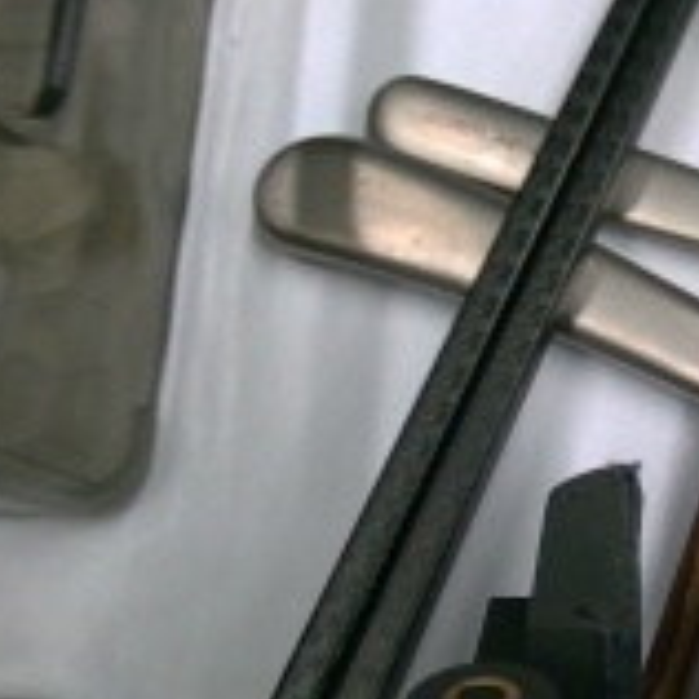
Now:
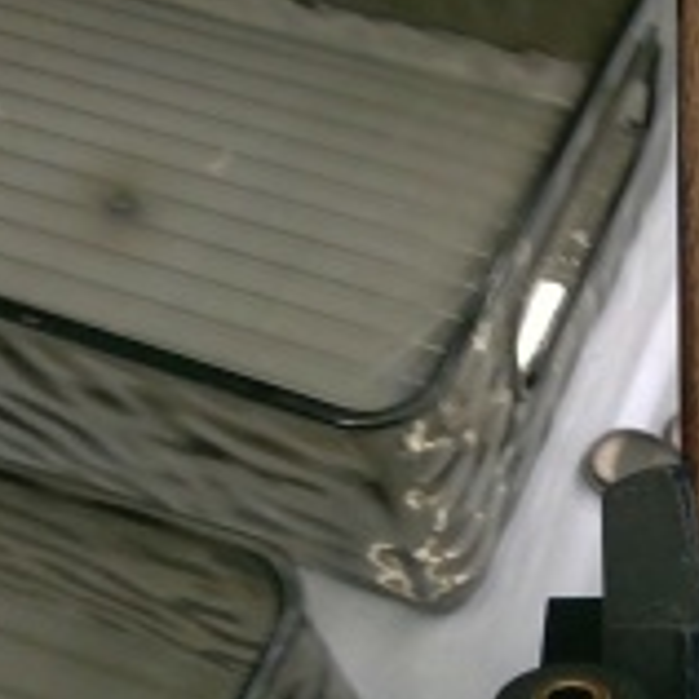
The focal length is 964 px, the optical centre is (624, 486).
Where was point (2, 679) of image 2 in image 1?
out of view
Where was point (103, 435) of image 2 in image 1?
out of view
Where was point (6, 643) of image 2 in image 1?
out of view
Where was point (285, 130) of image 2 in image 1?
out of view
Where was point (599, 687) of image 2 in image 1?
on the gripper
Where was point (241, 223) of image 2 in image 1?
out of view
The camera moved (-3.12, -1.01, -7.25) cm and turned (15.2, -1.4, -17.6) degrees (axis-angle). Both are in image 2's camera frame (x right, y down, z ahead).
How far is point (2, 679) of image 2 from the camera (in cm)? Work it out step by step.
In image 1: out of view, so can't triangulate
Estimated depth ≈ 19.0 cm
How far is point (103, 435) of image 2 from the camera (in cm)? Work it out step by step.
In image 1: out of view, so can't triangulate
Estimated depth ≈ 17.1 cm
